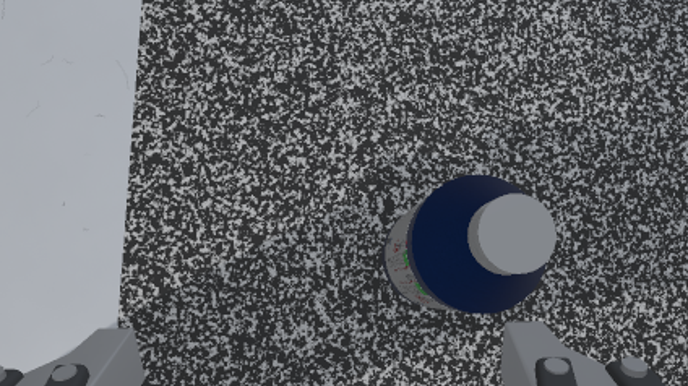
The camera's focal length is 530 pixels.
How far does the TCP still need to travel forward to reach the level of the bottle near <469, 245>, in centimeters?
8.3 cm

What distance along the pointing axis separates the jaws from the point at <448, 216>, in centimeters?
10.2 cm

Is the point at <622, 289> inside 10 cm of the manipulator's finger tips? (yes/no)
No

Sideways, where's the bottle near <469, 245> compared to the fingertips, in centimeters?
5.1 cm right

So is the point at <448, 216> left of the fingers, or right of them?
Right

